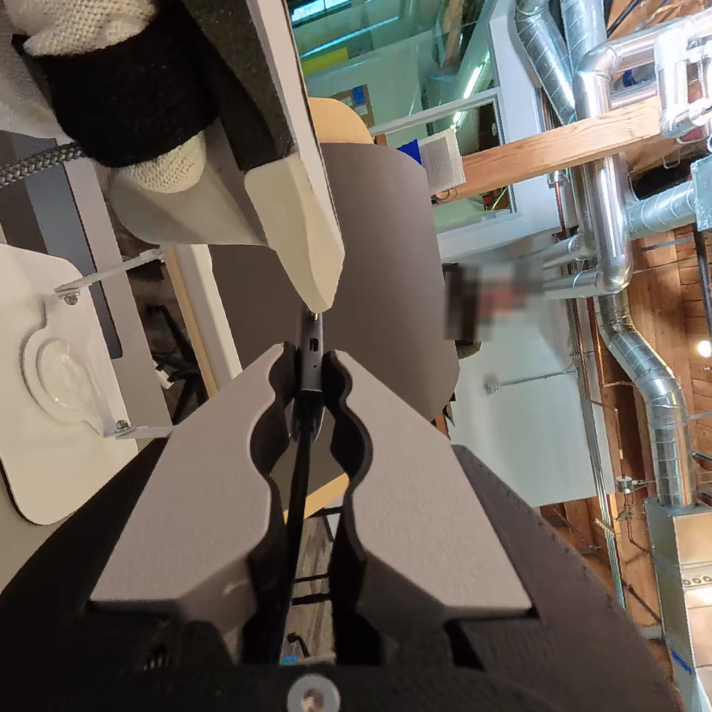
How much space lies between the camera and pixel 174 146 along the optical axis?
0.102 meters

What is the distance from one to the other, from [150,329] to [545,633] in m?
2.213

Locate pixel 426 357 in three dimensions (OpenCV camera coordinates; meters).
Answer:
(0.076, 0.006, 0.519)

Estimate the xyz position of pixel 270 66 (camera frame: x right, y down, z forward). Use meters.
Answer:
(-0.018, -0.057, 0.093)

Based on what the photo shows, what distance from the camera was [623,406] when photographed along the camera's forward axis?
398.0 centimetres

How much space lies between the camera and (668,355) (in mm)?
3947

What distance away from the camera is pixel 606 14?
3.646 m

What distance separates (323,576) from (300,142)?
3.437 meters

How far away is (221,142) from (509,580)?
114 mm

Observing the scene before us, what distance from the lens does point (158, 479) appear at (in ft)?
0.258

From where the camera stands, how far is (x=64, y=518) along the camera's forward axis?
0.326 meters

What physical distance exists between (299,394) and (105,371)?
39.1 centimetres

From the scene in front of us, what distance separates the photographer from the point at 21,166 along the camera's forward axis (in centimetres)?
13.8

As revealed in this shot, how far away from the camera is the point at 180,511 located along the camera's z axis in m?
0.072
